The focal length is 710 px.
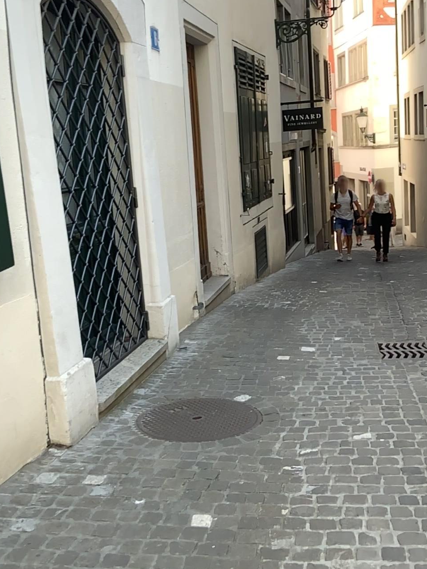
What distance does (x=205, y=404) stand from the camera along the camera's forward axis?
4.29m

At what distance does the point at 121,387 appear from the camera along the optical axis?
15.1ft

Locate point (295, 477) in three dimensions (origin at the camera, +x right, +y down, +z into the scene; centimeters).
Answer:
(37, 87, 324)

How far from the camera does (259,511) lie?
116 inches

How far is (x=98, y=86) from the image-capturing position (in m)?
4.66

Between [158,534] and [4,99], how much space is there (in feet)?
6.62

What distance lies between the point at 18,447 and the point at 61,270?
2.97 feet

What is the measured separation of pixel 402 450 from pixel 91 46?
3053 millimetres

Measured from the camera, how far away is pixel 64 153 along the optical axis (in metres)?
4.06

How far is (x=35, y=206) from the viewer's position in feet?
11.7

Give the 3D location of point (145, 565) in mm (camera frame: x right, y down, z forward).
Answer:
(-243, 1002, 2598)

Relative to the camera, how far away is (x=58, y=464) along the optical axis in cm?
348

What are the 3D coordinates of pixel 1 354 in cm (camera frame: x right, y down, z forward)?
(-96, 32, 330)

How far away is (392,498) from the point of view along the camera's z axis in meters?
2.96

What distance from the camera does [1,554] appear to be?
2.71 m
